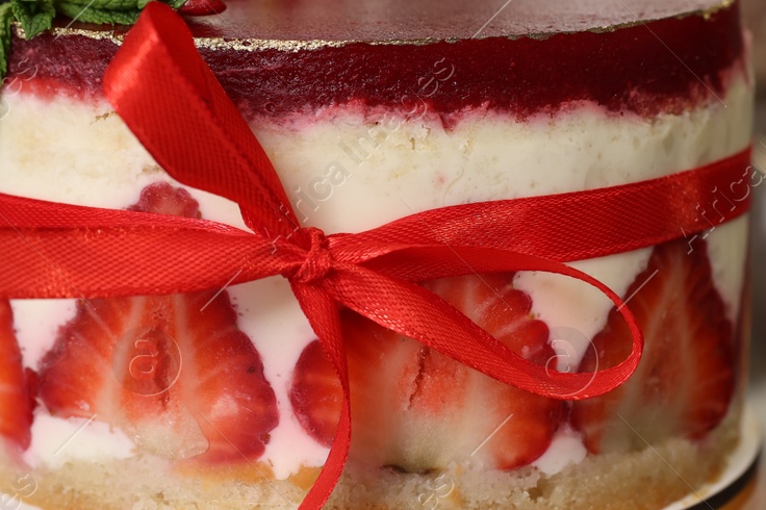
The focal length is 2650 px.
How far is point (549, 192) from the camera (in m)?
0.475
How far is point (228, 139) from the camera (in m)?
0.453
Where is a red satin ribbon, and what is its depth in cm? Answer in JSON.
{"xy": [272, 243], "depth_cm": 46.0}
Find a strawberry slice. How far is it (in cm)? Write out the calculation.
Position in the image: (166, 367)
Opposite edges: (79, 301), (265, 444)
Apparent size = sqrt((265 - 79)**2 + (444 - 301)**2) = 235 px
Real size ~ 4.2 cm
Distance from the camera = focal length * real size / apparent size = 2650 * 4.2 / 235 = 47.4 cm
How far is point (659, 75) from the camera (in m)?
0.484
